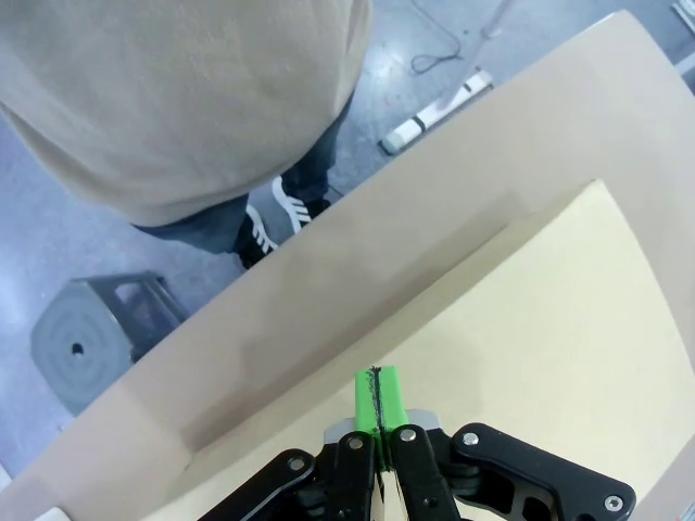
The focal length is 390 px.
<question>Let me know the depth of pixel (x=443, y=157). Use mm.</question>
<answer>Approx. 318 mm.</answer>
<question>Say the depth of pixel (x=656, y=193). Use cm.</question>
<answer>Approx. 34 cm.</answer>
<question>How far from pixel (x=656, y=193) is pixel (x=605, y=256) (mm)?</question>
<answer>Approx. 259 mm.</answer>
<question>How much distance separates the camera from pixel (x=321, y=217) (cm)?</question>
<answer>Approx. 30 cm.</answer>
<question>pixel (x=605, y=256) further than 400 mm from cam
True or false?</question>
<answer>False.</answer>
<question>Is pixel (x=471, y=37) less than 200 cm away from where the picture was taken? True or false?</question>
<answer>True.</answer>
